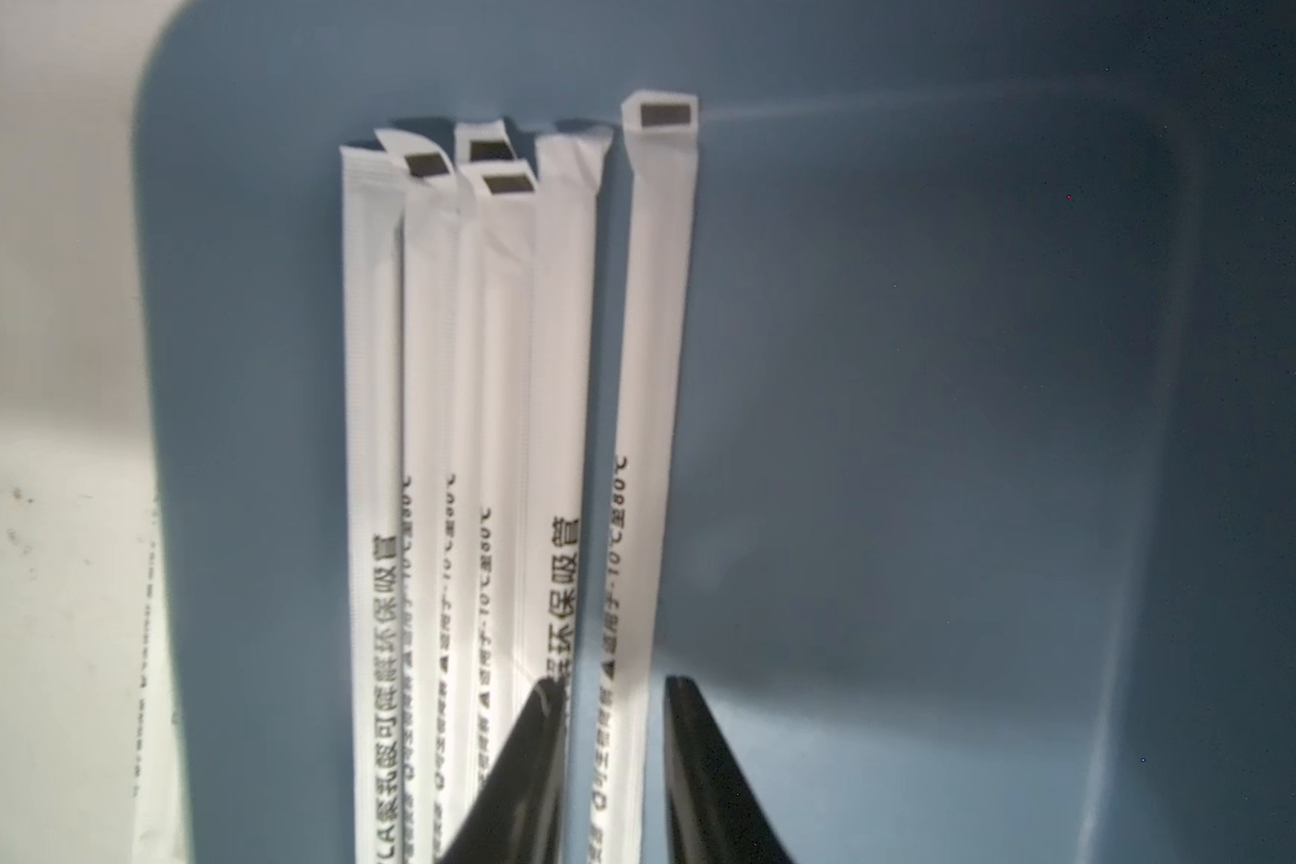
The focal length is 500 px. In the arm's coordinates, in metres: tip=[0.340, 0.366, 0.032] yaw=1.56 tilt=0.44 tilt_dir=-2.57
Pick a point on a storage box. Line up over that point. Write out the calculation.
Storage box: pixel (968, 366)
Going straight down, the gripper lands at: (618, 663)
Offset right in the image ≈ 0.063 m
Offset up in the image ≈ 0.062 m
Image right, in the arm's axes = (cos(yaw), sin(yaw)) = (cos(1.56), sin(1.56)) = (0.011, 1.000)
Image up, in the arm's axes = (-sin(yaw), cos(yaw)) = (-1.000, 0.011)
Move = offset right × image right + offset up × image up = 0.063 × (0.011, 1.000) + 0.062 × (-1.000, 0.011) = (-0.061, 0.064) m
New position = tip + move = (0.340, 0.366) + (-0.061, 0.064) = (0.279, 0.430) m
Distance to move = √((-0.061)² + 0.064²) = 0.088 m
Lined up before the move (within 0.02 m)? 0.088 ≥ 0.02, so no
